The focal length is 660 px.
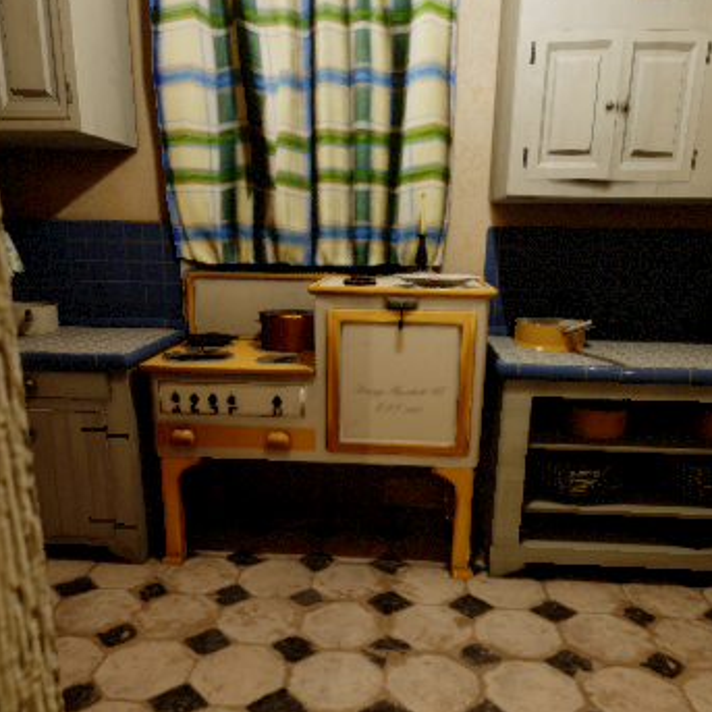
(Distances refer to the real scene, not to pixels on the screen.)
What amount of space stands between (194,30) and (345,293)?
1.26m

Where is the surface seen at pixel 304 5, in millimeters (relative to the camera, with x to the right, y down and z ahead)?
(-197, -1319, 2678)

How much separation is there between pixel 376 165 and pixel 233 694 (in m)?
1.99

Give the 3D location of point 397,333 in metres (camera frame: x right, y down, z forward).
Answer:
(0.14, -0.07, 2.25)

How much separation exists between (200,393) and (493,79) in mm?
1654

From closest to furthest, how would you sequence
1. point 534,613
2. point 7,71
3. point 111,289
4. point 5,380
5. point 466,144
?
point 5,380 → point 534,613 → point 7,71 → point 466,144 → point 111,289

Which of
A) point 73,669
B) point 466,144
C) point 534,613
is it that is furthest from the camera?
point 466,144

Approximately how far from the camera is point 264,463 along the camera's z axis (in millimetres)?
3051

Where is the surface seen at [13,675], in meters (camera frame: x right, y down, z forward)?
(-0.24, 0.23, 0.45)

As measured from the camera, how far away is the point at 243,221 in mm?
2823

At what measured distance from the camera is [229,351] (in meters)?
2.58

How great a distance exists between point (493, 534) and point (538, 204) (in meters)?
1.34

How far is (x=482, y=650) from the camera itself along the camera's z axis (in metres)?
1.96

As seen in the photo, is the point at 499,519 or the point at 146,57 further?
the point at 146,57

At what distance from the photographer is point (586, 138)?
2233 millimetres

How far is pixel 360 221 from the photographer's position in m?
2.74

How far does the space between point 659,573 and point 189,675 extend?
1744 mm

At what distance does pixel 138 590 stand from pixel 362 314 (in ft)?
4.10

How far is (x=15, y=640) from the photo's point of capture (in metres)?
0.45

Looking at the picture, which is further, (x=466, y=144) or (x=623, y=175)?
(x=466, y=144)

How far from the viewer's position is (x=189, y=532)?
274 centimetres

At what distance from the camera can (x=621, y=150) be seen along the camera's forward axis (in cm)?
224

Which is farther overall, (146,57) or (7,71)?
(146,57)
